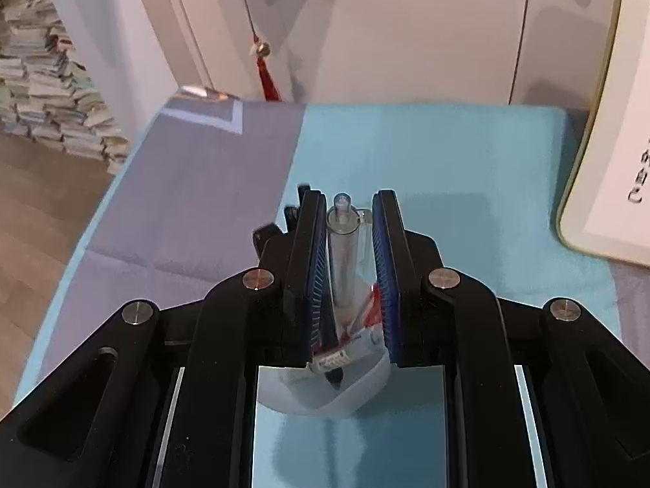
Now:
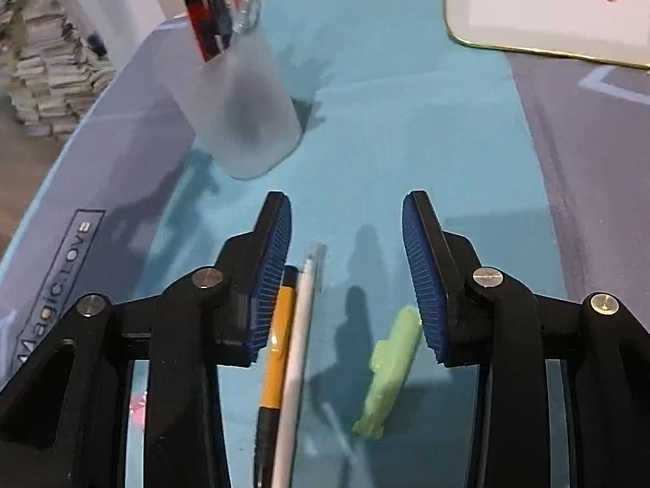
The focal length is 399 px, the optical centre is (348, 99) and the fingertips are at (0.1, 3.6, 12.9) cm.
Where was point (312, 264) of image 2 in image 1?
out of view
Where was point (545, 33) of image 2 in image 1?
out of view
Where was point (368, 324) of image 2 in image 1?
out of view
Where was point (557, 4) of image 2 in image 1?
out of view
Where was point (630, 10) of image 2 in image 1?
out of view
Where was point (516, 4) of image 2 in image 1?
[639, 220]
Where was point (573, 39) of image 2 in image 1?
out of view
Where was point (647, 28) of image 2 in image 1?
out of view
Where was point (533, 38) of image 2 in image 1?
[643, 253]
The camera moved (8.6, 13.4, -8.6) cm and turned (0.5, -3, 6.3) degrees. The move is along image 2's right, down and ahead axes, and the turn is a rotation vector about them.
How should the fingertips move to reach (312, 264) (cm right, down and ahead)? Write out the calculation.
In image 1: out of view, so can't triangulate
Depth ≈ 20.3 cm
Right of the camera ≈ -1.9 cm
Down from the camera ≈ 9.0 cm
Offset = (right, down, depth) - fingertips = (-1.9, 9.0, 20.3) - (0.1, 3.6, 12.9) = (-2.0, 5.4, 7.4) cm
If I closed now, would that point be between the fingertips? no
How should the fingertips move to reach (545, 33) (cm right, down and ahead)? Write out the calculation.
In image 1: out of view, so can't triangulate
Depth ≈ 28.0 cm
Right of the camera ≈ 15.3 cm
Down from the camera ≈ -5.1 cm
Offset = (right, down, depth) - fingertips = (15.3, -5.1, 28.0) - (0.1, 3.6, 12.9) = (15.2, -8.7, 15.1) cm
If I closed now, would that point be between the fingertips? no
